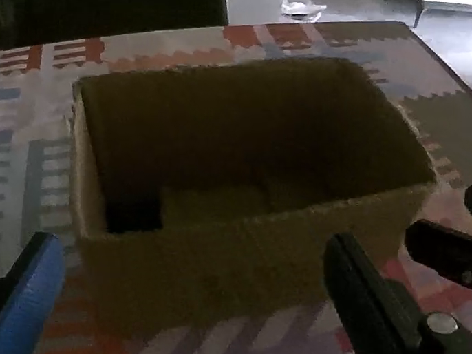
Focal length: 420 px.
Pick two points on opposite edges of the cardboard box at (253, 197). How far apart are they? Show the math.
Actual span ≈ 20.1 cm
Opposite edges: (233, 65), (271, 311)
Span in the image = √((271 − 233)² + (311 − 65)²) = 249 px
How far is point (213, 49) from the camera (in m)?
0.622
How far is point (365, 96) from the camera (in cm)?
33.0
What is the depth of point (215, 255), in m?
0.238
